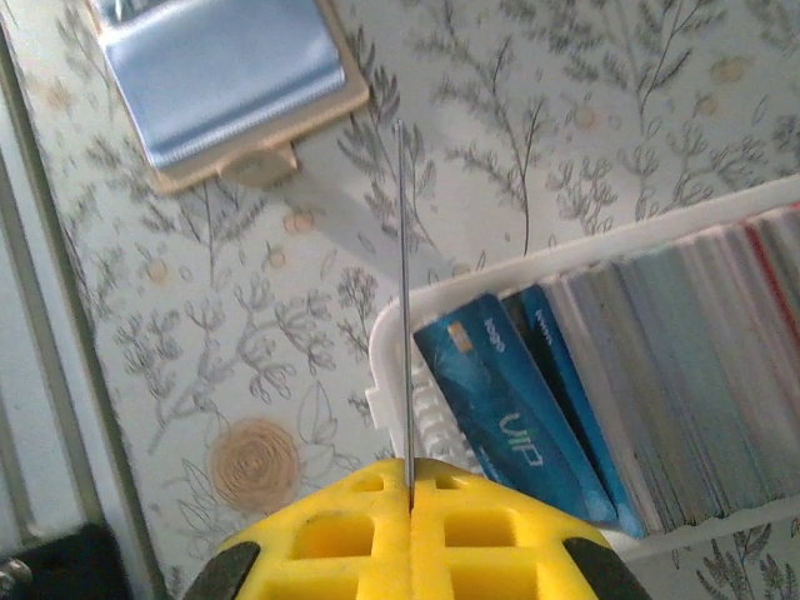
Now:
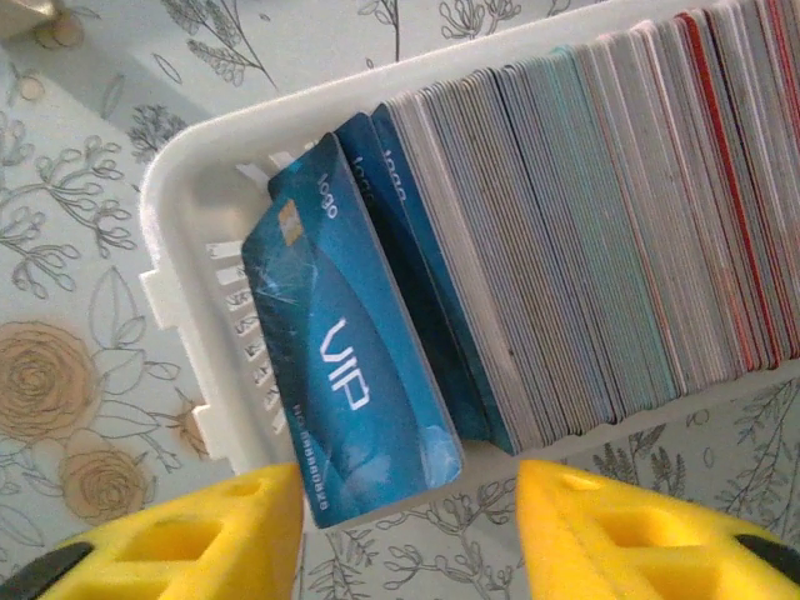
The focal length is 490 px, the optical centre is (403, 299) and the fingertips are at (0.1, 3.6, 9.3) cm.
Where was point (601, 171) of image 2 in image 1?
[696, 328]
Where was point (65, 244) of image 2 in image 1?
[287, 364]
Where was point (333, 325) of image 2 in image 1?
[508, 414]
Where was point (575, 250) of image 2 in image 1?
[681, 381]
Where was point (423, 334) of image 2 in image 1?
[574, 430]
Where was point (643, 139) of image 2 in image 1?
[724, 306]
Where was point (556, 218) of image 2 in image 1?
[665, 359]
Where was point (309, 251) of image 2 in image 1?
[481, 363]
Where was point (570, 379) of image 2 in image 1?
[683, 478]
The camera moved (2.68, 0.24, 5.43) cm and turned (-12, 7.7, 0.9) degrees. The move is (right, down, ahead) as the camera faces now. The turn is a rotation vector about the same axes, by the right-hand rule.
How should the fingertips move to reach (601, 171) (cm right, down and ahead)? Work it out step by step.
Same point in image 1: (696, 328)
Lens distortion: small
Corrected for the turn = (696, 328) rotated by (12, -7.7, -0.9) degrees = (615, 222)
Disparity in y = 222 - 171 = 51 px
Pixels from centre = 222 - 299 = -77 px
Depth = (focal length * move down - pixels from centre * move ahead) / disparity = (490 * 0.24 - (-77) * 5.43) / 51 = (117.6 - (-418.11)) / 51 = 535.71 / 51 = 10.5 cm
Right of the camera = (x - centre x) * depth / focal length = (601 - 403) * 10.5 / 490 = 4.2 cm
Down from the camera = (y - centre y) * depth / focal length = (171 - 299) * 10.5 / 490 = -2.7 cm
From the fingertips = (right, down, depth) - fingertips = (4.2, -2.7, 10.5) - (0.1, 3.6, 9.3) = (4.1, -6.3, 1.2) cm
Between the fingers? no
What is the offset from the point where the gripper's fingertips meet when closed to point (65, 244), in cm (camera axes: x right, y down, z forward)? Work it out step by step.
Same point in image 1: (287, 364)
Lens distortion: small
Corrected for the turn = (287, 364) rotated by (12, -7.7, -0.9) degrees = (216, 264)
Disparity in x = 216 - 65 = 151 px
Pixels from centre = 216 - 403 = -187 px
Depth = (focal length * move right - pixels from centre * move ahead) / disparity = (490 * 2.68 - (-187) * 5.43) / 151 = (1313.2 - (-1015.41)) / 151 = 2328.61 / 151 = 15.4 cm
Right of the camera ≈ -10.8 cm
Down from the camera ≈ -1.8 cm
From the fingertips = (right, down, depth) - fingertips = (-10.8, -1.8, 15.4) - (0.1, 3.6, 9.3) = (-10.9, -5.4, 6.1) cm
Between the fingers? no
